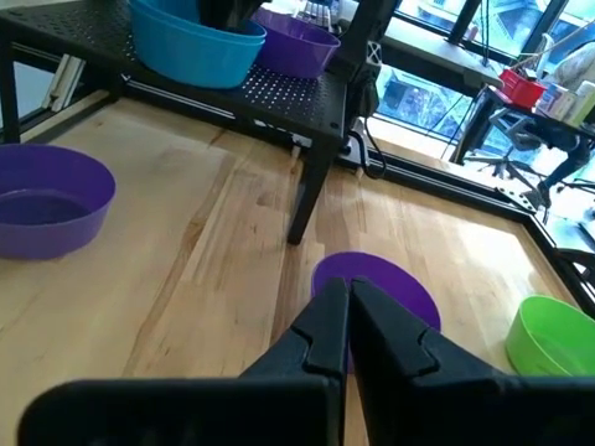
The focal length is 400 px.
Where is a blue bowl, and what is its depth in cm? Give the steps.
Location: (207, 61)
Edge pixels: (133, 33), (248, 69)
Apparent size = √((248 − 133)² + (69 − 33)²) = 121 px
Real size ≈ 9.8 cm
Depth = focal length × real size ÷ apparent size = 400 × 9.8 ÷ 121 = 32.4 cm
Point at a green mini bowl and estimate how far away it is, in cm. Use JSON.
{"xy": [559, 345], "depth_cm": 43.6}
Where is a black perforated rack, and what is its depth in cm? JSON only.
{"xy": [77, 29], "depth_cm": 35.8}
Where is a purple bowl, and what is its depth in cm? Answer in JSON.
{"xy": [25, 192], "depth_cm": 36.2}
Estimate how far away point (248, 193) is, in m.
0.495
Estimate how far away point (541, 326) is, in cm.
44.0
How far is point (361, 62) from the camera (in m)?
0.552
